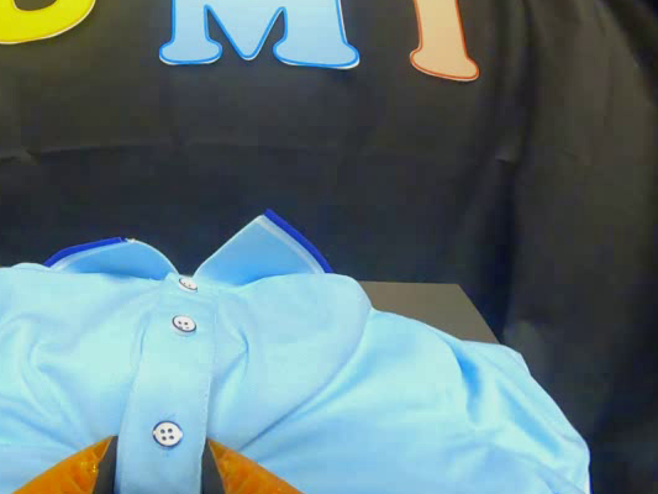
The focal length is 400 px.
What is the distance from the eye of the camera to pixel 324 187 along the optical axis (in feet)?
2.649

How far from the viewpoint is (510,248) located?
934mm

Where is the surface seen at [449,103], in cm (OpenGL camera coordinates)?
(28.4, 34.1, -78.8)

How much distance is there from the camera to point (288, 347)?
173 millimetres

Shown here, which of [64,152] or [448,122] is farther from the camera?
[448,122]

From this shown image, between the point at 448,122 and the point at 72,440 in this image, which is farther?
the point at 448,122

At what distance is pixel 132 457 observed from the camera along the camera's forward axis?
0.335 ft

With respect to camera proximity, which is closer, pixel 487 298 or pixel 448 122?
pixel 448 122

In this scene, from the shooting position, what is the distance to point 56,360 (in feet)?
0.403

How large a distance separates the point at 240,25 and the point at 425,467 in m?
0.751

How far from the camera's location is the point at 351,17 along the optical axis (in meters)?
0.657

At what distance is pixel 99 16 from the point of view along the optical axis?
54.1cm

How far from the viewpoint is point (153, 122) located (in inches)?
26.12

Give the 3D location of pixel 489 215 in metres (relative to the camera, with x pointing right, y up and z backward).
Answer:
(0.405, 0.094, -0.941)

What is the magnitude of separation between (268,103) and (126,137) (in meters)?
0.274

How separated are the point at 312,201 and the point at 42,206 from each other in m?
0.548

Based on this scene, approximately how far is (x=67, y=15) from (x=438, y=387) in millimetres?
827
